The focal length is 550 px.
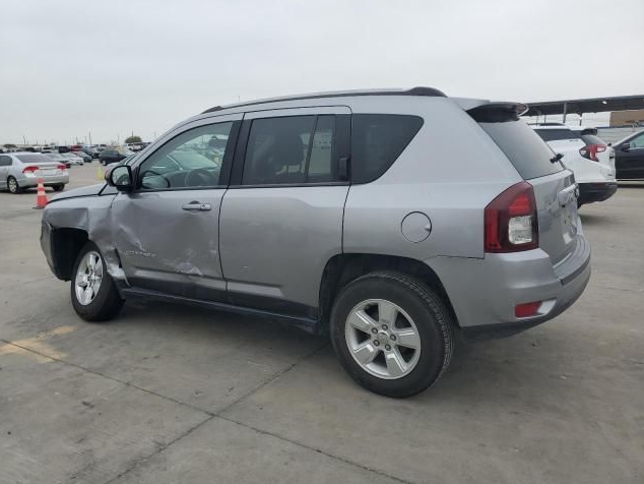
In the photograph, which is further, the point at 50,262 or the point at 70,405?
the point at 50,262

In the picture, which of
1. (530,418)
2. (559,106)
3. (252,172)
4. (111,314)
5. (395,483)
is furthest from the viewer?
(559,106)

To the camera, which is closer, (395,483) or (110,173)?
(395,483)

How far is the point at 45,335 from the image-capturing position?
4589 millimetres

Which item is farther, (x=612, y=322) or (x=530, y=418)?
(x=612, y=322)

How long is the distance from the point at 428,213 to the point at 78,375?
8.61 feet

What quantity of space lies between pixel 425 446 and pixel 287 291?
1329mm

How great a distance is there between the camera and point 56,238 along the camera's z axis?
503cm

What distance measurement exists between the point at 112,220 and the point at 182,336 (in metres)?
1.13

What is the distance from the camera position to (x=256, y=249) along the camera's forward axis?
3.68 meters

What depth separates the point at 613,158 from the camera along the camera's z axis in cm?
990

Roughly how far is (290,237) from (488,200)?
4.13 ft

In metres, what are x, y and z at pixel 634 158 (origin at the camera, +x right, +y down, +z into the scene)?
(8.24, -2.21, 14.40)

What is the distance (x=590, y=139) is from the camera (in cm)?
998

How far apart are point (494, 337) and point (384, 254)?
2.52ft

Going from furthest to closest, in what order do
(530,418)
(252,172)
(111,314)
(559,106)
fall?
(559,106)
(111,314)
(252,172)
(530,418)

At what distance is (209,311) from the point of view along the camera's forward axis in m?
5.05

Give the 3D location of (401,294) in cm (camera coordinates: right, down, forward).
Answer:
(46, 30, 313)

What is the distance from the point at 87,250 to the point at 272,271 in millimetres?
2178

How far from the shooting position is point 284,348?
417cm

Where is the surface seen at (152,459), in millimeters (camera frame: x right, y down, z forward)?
(-856, 1098, 2758)

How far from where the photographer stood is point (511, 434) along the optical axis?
2902mm

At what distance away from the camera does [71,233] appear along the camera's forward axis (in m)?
5.05
